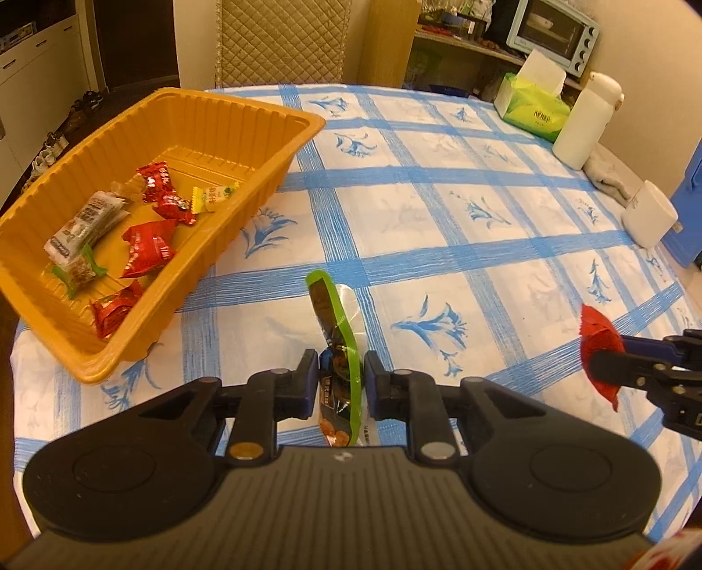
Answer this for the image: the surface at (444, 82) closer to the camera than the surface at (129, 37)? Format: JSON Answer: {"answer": true}
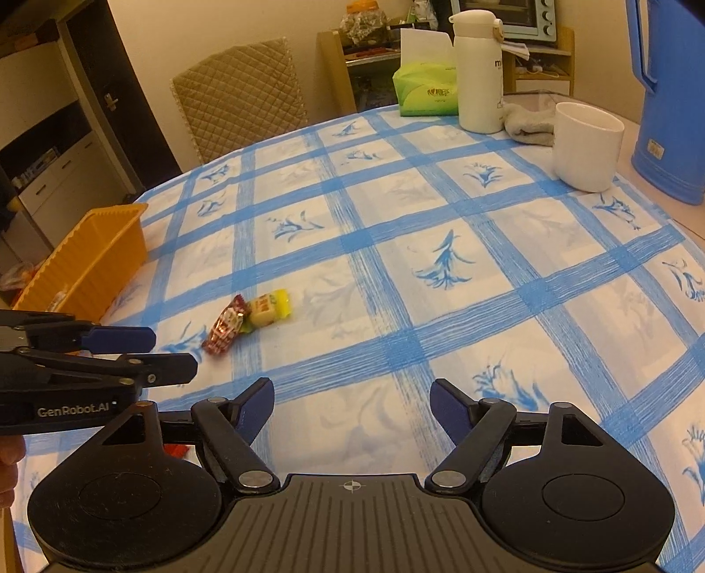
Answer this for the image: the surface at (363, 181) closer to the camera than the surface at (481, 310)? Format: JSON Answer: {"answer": false}
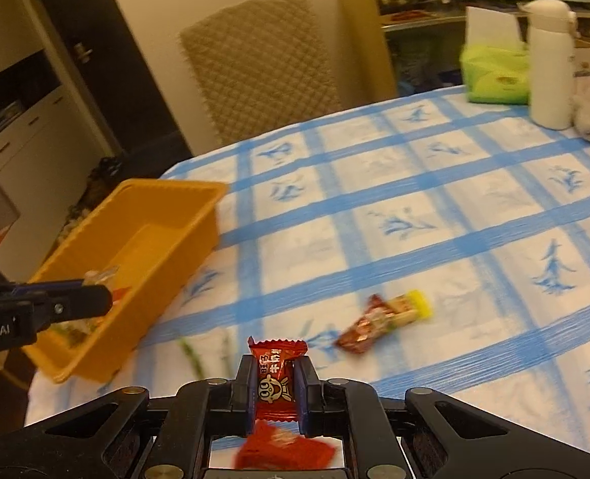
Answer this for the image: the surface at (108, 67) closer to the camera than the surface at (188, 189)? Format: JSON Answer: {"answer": false}
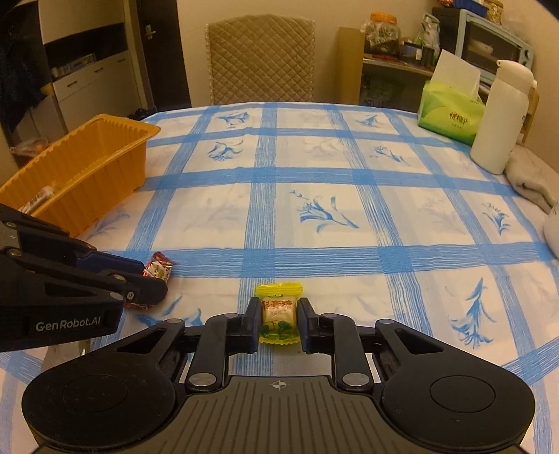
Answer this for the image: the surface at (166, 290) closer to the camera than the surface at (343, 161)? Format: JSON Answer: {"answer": true}
